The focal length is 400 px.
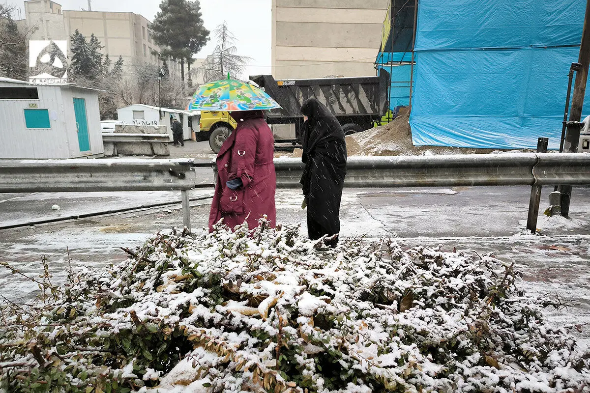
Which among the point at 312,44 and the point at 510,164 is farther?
the point at 312,44

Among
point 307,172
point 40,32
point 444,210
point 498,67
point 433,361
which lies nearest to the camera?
point 433,361

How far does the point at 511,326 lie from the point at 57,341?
1775 mm

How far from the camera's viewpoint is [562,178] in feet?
16.4

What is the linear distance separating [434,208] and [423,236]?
1.97m

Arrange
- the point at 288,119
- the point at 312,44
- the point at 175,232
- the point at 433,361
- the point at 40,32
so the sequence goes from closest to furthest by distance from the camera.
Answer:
1. the point at 433,361
2. the point at 175,232
3. the point at 288,119
4. the point at 312,44
5. the point at 40,32

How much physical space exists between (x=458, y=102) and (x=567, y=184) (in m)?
7.81

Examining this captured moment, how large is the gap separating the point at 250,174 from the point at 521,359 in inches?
99.8

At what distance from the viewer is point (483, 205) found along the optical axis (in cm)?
706

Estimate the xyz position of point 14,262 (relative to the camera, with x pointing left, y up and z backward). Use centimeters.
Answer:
(299, -70, -420)

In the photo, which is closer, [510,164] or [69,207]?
[510,164]

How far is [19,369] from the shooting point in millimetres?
1237

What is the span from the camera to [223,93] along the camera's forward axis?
141 inches

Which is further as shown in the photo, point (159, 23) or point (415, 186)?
point (159, 23)

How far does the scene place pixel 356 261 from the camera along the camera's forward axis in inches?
76.1

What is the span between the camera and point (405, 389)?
50.8 inches

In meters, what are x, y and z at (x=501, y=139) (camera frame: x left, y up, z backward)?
(-6.04, 1.67, -11.55)

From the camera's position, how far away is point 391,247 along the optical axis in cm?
215

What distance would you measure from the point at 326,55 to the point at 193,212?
163ft

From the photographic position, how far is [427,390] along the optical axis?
131 centimetres

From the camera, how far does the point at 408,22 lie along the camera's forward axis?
18234 mm

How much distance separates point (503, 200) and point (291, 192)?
14.1 feet

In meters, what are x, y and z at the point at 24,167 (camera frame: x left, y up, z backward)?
(3.35, 0.36, -4.90)
